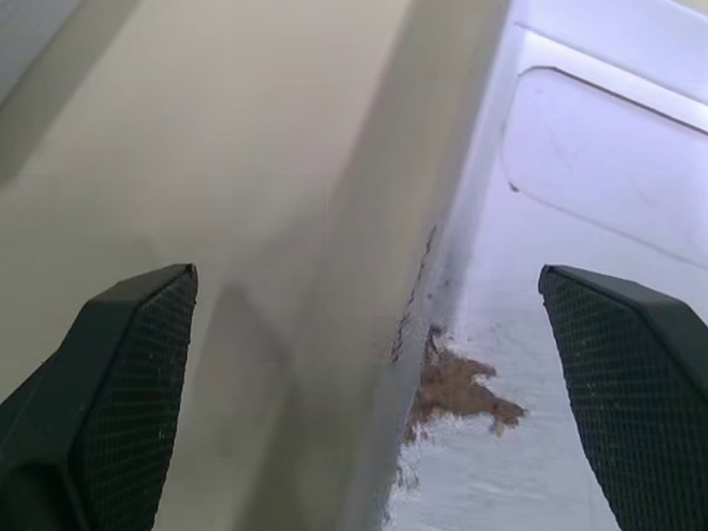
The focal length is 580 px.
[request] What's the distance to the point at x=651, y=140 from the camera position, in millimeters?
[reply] around 163 mm
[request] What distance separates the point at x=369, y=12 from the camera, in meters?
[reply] around 0.152 m
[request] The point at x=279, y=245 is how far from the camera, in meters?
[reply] around 0.124 m
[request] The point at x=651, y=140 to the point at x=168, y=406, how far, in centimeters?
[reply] around 14.5 cm
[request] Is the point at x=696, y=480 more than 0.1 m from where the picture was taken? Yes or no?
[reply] no
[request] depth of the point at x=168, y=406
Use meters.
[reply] around 0.083 m
